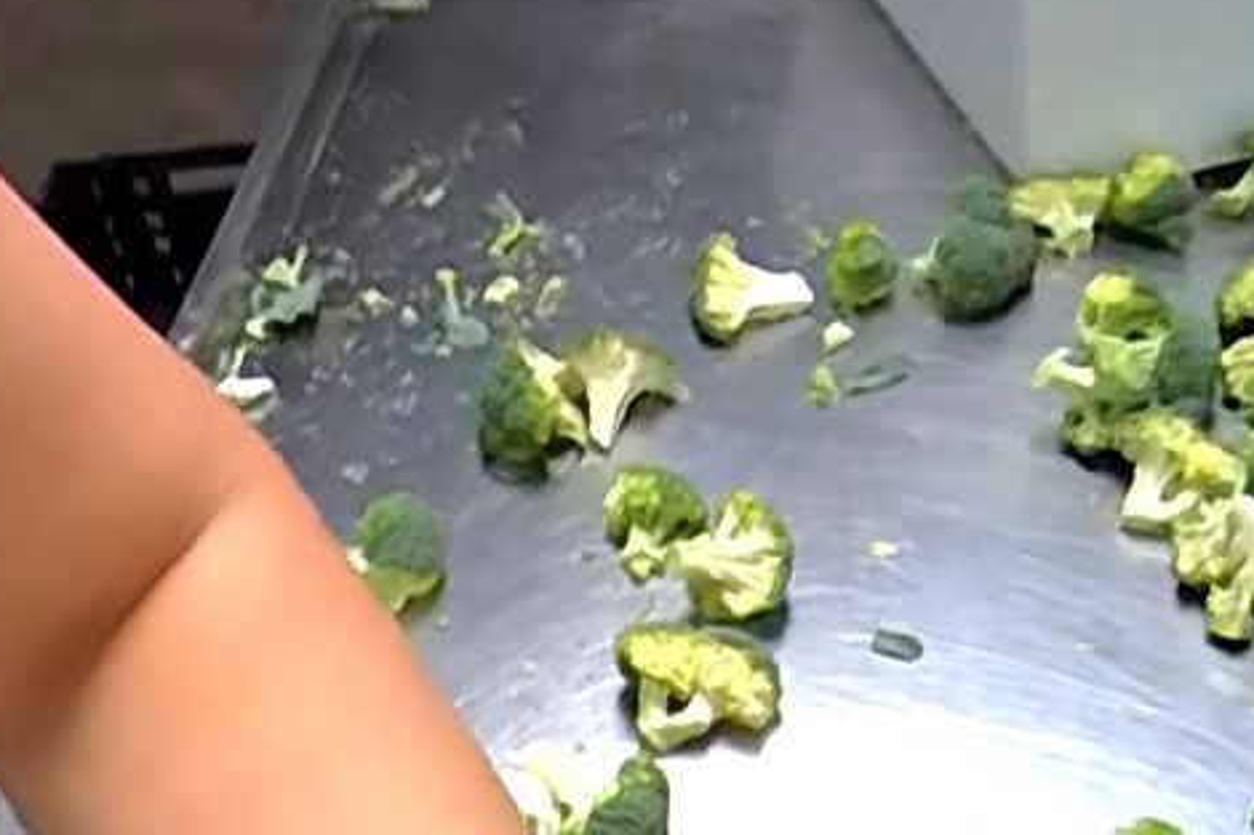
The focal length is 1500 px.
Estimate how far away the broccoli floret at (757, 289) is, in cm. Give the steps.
Edge pixels: (702, 249), (808, 309)
Real span ~ 7.1 cm
Span in pixels = sqrt((808 - 702)**2 + (309 - 249)**2) = 122 px
Depth = focal length * real span / span in pixels = 1500 * 7.1 / 122 = 87.3 cm
